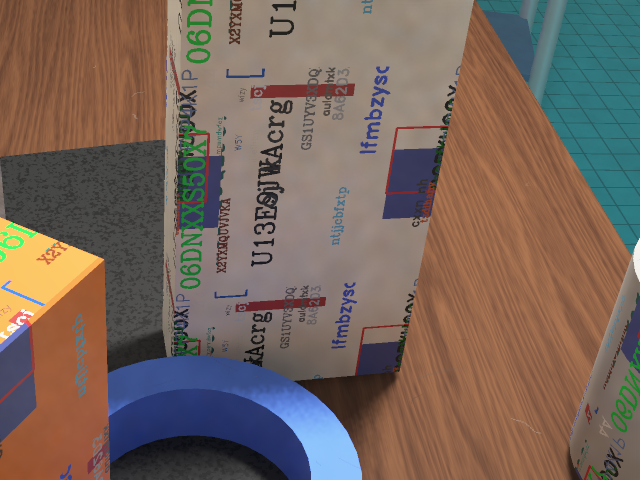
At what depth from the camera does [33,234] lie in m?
0.218

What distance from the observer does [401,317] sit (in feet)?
1.338

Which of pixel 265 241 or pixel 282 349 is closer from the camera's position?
pixel 265 241

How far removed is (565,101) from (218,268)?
1630 mm

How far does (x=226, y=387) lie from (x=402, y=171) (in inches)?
3.87

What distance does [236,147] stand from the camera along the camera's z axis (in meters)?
0.345

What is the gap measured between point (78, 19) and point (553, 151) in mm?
297

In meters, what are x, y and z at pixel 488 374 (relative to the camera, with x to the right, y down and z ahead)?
(0.069, 0.055, 0.434)

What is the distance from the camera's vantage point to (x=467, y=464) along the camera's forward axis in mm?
394

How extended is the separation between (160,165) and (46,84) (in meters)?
0.103

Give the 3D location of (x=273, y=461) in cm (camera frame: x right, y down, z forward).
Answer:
(-1.7, 8.0, 38.2)

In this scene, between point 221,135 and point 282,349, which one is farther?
point 282,349

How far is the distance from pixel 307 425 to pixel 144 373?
0.202 feet

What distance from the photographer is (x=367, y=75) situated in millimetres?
339

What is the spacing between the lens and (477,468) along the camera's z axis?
0.393m

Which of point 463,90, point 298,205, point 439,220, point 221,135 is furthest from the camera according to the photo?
point 463,90

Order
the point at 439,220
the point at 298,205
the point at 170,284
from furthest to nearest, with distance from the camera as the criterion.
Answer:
the point at 439,220, the point at 170,284, the point at 298,205

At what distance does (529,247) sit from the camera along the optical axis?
0.508 meters

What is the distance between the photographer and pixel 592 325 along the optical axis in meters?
0.466

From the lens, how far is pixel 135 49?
0.628 meters

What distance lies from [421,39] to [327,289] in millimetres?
103

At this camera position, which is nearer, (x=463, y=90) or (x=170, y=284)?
(x=170, y=284)

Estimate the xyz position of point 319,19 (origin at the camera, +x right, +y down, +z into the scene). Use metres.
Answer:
(0.000, -0.067, 0.323)
